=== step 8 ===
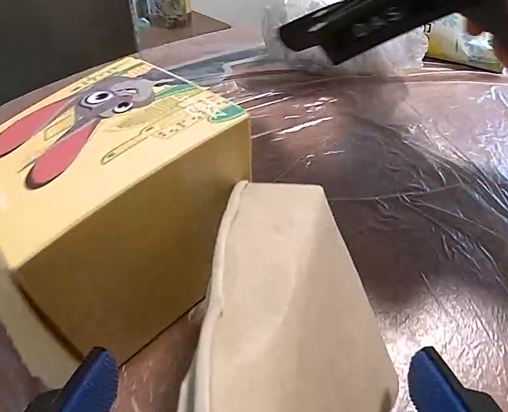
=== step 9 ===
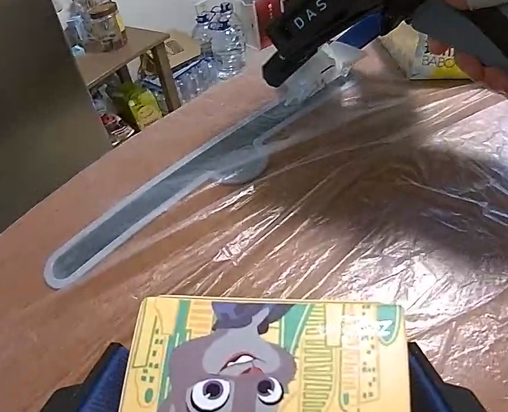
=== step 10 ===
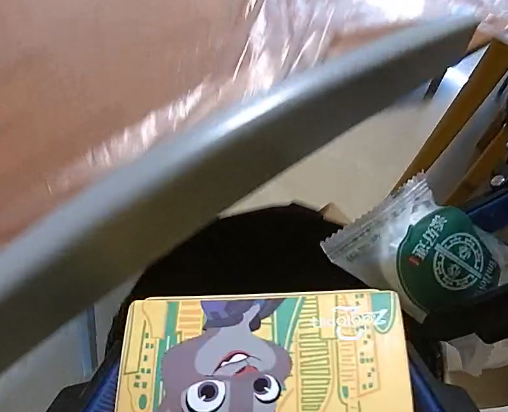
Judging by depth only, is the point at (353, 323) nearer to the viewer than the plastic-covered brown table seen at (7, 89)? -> yes
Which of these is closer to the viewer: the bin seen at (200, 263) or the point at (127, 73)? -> the point at (127, 73)
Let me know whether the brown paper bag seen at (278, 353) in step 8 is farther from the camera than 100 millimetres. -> no
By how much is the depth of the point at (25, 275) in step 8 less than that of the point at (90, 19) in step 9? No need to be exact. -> 1138 millimetres
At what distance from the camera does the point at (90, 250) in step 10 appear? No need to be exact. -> roughly 99 millimetres
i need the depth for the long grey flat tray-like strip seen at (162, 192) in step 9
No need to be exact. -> roughly 242 millimetres
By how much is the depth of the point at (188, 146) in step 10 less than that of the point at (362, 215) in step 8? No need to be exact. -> 83 millimetres
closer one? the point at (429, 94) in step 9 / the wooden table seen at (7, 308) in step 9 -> the wooden table seen at (7, 308) in step 9
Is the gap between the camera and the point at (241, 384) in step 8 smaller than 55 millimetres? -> no
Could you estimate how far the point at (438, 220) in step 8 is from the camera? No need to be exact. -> roughly 189 millimetres
